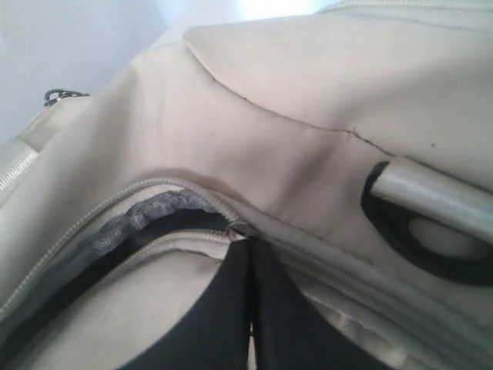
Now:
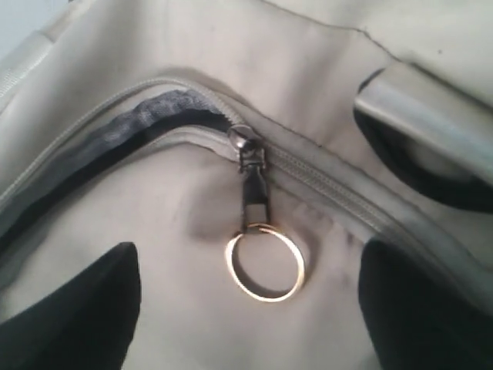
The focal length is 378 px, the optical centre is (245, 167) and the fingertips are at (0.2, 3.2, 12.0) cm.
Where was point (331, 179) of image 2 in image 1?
[335, 269]
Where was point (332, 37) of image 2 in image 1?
[325, 138]
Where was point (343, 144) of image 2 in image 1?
[345, 236]
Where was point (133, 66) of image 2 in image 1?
[123, 170]
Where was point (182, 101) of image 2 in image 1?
[176, 201]
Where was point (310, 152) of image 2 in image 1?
[311, 244]
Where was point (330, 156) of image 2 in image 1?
[332, 247]
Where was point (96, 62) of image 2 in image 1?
[86, 168]
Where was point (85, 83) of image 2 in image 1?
[75, 191]
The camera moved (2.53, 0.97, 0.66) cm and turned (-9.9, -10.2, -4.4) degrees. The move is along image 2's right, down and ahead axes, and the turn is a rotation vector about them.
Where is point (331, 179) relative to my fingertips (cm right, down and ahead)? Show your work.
Same point in image 1: (335, 269)
Lens distortion: small
Corrected for the turn = (335, 269) rotated by (9.9, 10.2, 4.4) degrees = (400, 214)
Parallax in x = 400 - 331 = 69 px
Pixels from centre = 400 - 245 = 155 px
Depth = (focal length × move right - pixels from centre × move ahead) / parallax = (378 × 2.53 - 155 × 0.66) / 69 = (956.34 - 102.3) / 69 = 854.04 / 69 = 12.4 cm
Right of the camera = (x - centre x) × depth / focal length = (331 - 245) × 12.4 / 378 = 2.8 cm
Down from the camera = (y - centre y) × depth / focal length = (179 - 167) × 12.4 / 378 = 0.4 cm
Offset = (right, down, depth) - fingertips = (2.8, 0.4, 12.4) - (0.2, 3.2, 12.0) = (2.6, -2.8, 0.4) cm
Between the fingers? no
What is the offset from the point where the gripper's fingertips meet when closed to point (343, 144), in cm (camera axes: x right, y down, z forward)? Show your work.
Same point in image 1: (345, 236)
Lens distortion: small
Corrected for the turn = (345, 236) rotated by (9.9, 10.2, 4.4) degrees = (415, 183)
Parallax in x = 415 - 343 = 72 px
Pixels from centre = 415 - 245 = 170 px
Depth = (focal length × move right - pixels from centre × move ahead) / parallax = (378 × 2.53 - 170 × 0.66) / 72 = (956.34 - 112.2) / 72 = 844.14 / 72 = 11.7 cm
Right of the camera = (x - centre x) × depth / focal length = (343 - 245) × 11.7 / 378 = 3.0 cm
Down from the camera = (y - centre y) × depth / focal length = (144 - 167) × 11.7 / 378 = -0.7 cm
Offset = (right, down, depth) - fingertips = (3.0, -0.7, 11.7) - (0.2, 3.2, 12.0) = (2.8, -3.9, -0.3) cm
Between the fingers? no
